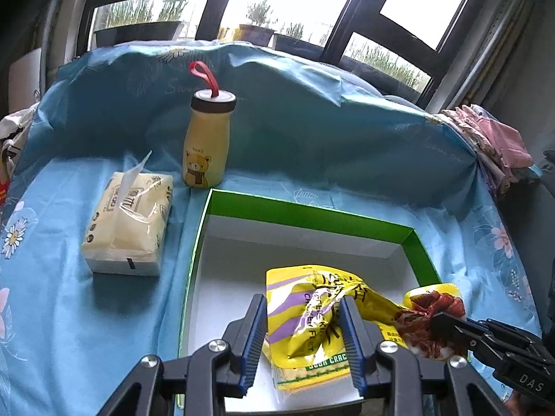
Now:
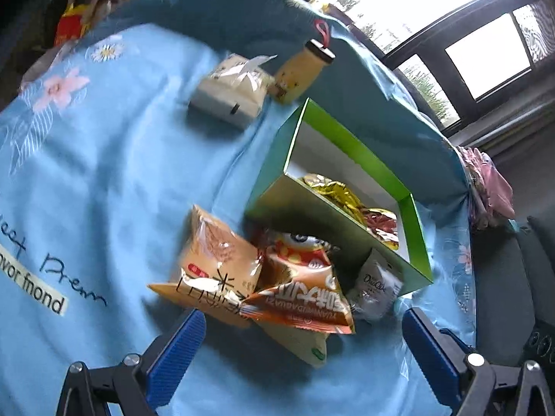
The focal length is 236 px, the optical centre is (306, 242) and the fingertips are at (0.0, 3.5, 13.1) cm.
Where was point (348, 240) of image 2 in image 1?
[321, 409]
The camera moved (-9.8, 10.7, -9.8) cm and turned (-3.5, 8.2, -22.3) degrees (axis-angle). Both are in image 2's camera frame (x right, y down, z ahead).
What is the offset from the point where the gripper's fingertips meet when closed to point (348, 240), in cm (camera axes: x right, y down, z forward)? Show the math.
In image 1: (321, 409)
Lens distortion: too large to triangulate
Depth ≈ 24.5 cm
Right of the camera = (x - centre x) × depth / focal length = (348 - 306) × 24.5 / 236 = 4.4 cm
Down from the camera = (y - centre y) × depth / focal length = (240 - 242) × 24.5 / 236 = -0.2 cm
From the fingertips = (right, down, depth) - fingertips = (4.4, -0.2, 24.5) - (0.0, 3.5, 13.1) = (4.4, -3.7, 11.4) cm
Would the fingertips close on that exact spot? no
